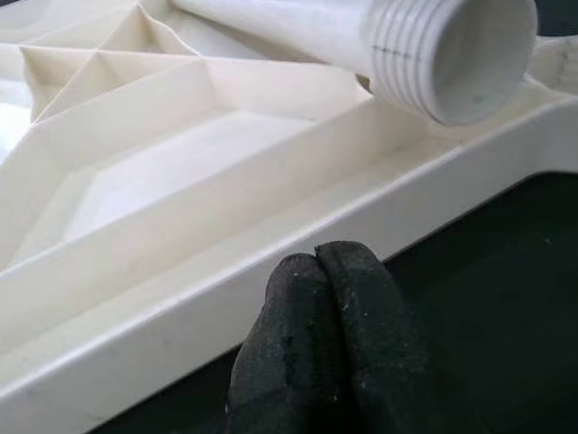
Question: How far does the camera sit from the point at 464,210? Round it.
Answer: 15 centimeters.

Question: Between the point at 365,353 and the point at 452,159, which is at greater depth?
Answer: The point at 452,159.

Question: how far away is the point at 301,336 from the camera in this shot
Round it.
Answer: 7 centimeters.

Question: Which is at a greater distance from the camera, the point at 357,343 or the point at 110,349?
Answer: The point at 110,349.

Question: Estimate the camera's range to the point at 392,327. Round it.
Answer: 7 centimeters.

Question: how far is the point at 110,349 from the point at 357,343 in real life
Round it.
Answer: 8 centimeters.

Question: What distance separates the point at 392,327 from the point at 464,210? Round it.
Answer: 9 centimeters.

